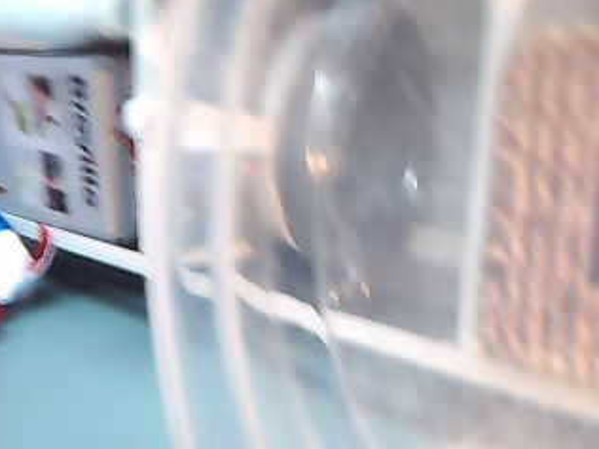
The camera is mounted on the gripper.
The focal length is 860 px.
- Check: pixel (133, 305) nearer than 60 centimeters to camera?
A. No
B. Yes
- A
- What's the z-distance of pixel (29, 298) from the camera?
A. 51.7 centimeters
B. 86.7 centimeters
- B
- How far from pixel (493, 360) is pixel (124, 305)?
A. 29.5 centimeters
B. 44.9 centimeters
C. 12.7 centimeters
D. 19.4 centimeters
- B
